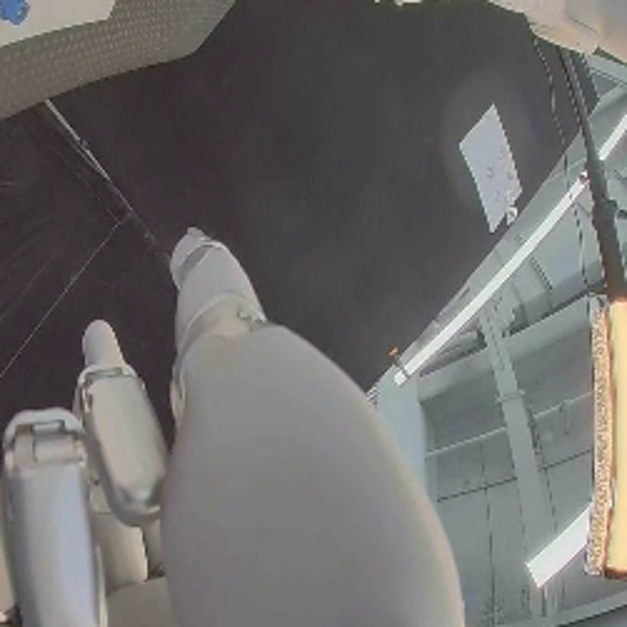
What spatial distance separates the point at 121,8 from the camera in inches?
11.34

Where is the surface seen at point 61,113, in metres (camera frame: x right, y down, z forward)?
(-0.678, -0.504, 0.734)

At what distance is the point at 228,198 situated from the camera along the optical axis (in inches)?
37.49

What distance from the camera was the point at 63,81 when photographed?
0.287 metres

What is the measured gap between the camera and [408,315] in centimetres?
122.1

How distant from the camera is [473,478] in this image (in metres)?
2.484

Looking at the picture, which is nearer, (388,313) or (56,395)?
(56,395)

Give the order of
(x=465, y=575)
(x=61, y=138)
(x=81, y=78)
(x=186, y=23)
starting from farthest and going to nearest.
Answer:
1. (x=465, y=575)
2. (x=61, y=138)
3. (x=186, y=23)
4. (x=81, y=78)

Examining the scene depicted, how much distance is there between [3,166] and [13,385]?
0.455m

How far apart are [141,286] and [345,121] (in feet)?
2.314

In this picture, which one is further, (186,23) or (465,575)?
(465,575)

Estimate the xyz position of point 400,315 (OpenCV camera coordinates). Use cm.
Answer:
(31.1, 0.3, 121.2)

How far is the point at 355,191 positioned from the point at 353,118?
174mm

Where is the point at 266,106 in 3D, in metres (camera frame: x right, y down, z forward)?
(-0.108, -0.472, 0.903)

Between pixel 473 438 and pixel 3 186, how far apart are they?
2987 mm

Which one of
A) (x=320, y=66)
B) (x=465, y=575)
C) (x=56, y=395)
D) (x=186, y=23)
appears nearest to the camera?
(x=186, y=23)

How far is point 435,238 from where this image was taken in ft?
3.797

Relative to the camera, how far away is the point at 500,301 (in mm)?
2794

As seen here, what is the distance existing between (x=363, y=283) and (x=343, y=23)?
0.642 meters

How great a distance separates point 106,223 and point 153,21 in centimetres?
55.3

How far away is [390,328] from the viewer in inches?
47.93

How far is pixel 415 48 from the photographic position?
3.133ft
